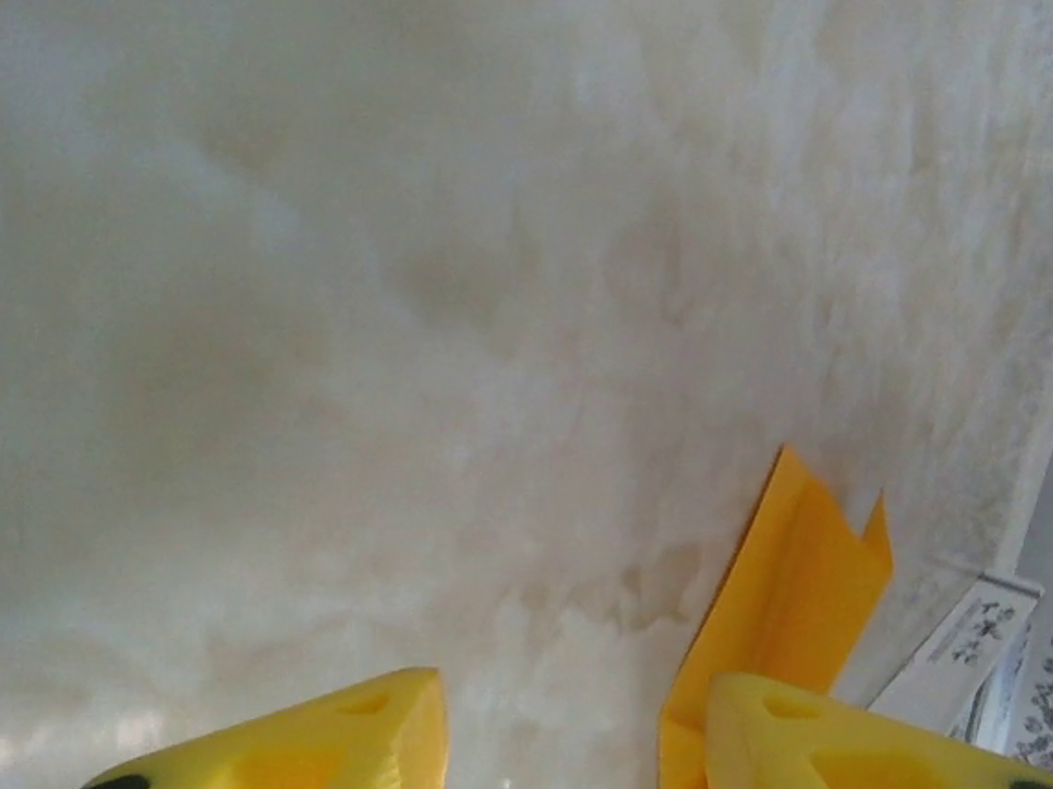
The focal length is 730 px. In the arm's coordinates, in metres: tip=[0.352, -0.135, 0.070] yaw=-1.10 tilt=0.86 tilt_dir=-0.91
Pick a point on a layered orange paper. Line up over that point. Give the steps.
Layered orange paper: pixel (806, 581)
Where the gripper would land: (342, 569)
Error right in the image ≈ 0.175 m
Error up in the image ≈ -0.069 m
Image right, in the arm's axes = (cos(yaw), sin(yaw)) = (cos(-1.10), sin(-1.10)) = (0.454, -0.891)
Image up, in the arm's axes = (-sin(yaw), cos(yaw)) = (0.891, 0.454)
Move = error right × image right + error up × image up = 0.175 × (0.454, -0.891) + (-0.069) × (0.891, 0.454) = (0.018, -0.187) m
New position = tip + move = (0.352, -0.135) + (0.018, -0.187) = (0.370, -0.322) m
Length of the move = √(0.018² + (-0.187)²) = 0.188 m
Lined up before the move (within 0.02 m)? 0.188 ≥ 0.02, so no
